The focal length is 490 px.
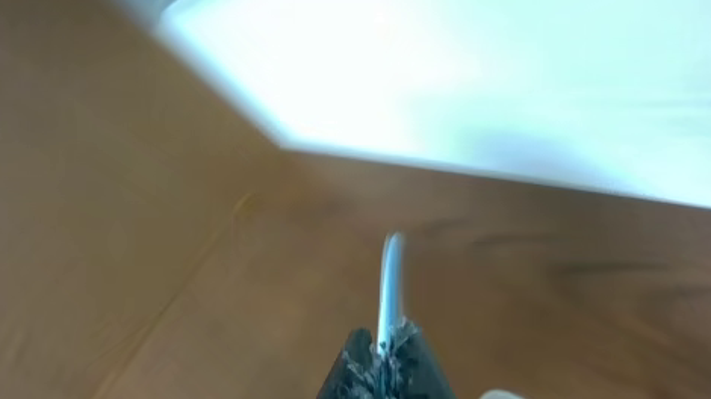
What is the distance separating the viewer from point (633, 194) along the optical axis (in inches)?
19.16

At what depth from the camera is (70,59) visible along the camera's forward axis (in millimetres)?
846

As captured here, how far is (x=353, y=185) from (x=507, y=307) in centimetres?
38.4

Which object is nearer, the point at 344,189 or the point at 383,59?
the point at 383,59

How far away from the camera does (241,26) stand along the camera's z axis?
686mm

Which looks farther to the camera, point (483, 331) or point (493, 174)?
point (493, 174)

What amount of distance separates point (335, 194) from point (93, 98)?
460 millimetres

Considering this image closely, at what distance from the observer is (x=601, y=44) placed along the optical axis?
0.35 m

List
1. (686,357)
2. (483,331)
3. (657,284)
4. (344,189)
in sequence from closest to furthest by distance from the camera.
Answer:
(686,357)
(657,284)
(483,331)
(344,189)

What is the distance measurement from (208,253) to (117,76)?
15.04 inches

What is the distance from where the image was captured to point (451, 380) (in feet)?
1.66

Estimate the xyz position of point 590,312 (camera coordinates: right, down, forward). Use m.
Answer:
(0.223, 0.107, 0.456)

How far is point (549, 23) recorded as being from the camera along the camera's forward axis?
14.33 inches

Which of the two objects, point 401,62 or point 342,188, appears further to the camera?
point 342,188

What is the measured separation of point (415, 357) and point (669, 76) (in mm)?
359

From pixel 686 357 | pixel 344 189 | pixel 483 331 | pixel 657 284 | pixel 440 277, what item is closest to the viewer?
pixel 686 357

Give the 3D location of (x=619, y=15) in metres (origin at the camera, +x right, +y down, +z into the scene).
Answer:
(0.179, -0.125, 0.324)

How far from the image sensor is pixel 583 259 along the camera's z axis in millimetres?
491

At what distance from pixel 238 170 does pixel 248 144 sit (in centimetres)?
5.9

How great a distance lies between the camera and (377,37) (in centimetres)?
51.0

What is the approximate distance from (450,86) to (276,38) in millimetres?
266

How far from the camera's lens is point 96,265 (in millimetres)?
919

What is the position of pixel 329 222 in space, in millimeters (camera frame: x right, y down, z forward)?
(-43, 39, 816)
